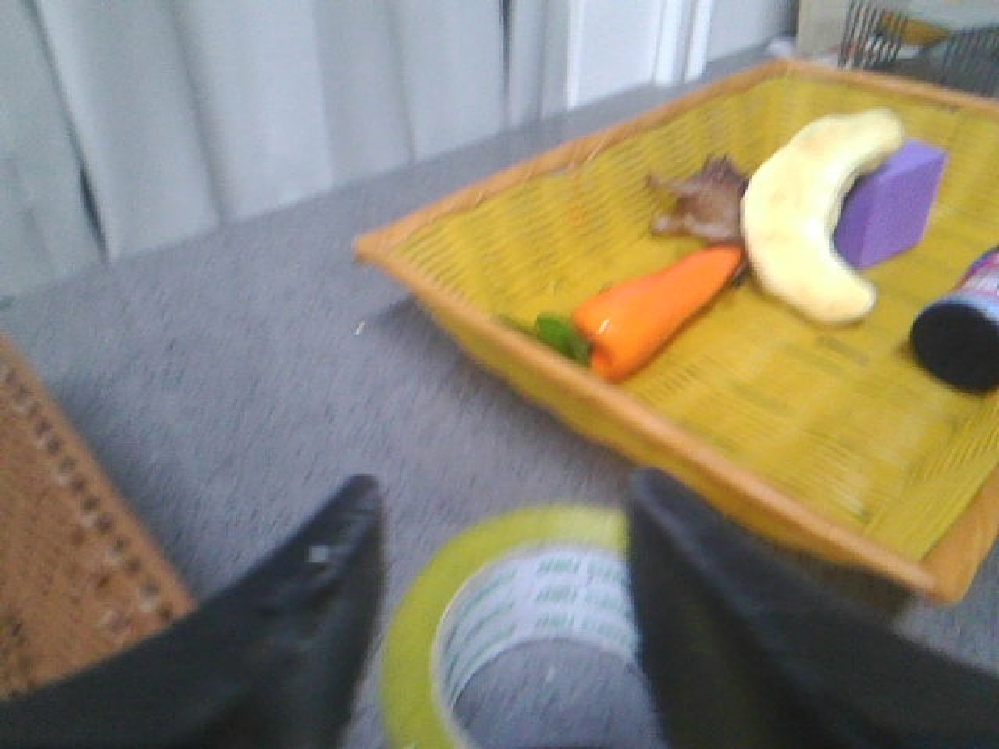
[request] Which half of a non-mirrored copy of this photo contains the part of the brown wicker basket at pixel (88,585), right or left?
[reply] left
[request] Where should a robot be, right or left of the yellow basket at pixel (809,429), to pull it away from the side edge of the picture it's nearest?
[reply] left
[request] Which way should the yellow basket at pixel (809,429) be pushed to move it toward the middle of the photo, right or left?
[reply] left
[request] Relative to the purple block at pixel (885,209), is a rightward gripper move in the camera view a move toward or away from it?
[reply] toward
